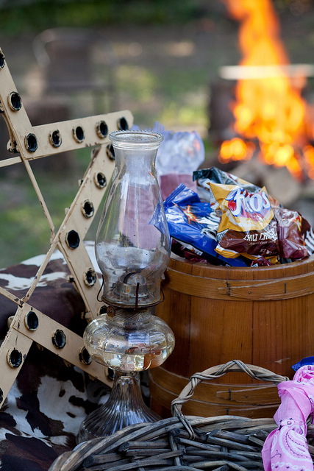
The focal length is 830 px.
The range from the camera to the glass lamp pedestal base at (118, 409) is 1.20 metres.
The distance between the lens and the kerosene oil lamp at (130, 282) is 1.15 metres.
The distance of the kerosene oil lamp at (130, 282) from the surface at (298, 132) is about 2.05 metres.
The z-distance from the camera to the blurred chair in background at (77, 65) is 4.71 metres.
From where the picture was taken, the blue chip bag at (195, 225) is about 1.24 metres away.
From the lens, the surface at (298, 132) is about 3.08 metres away.
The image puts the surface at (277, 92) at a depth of 3.32 metres.
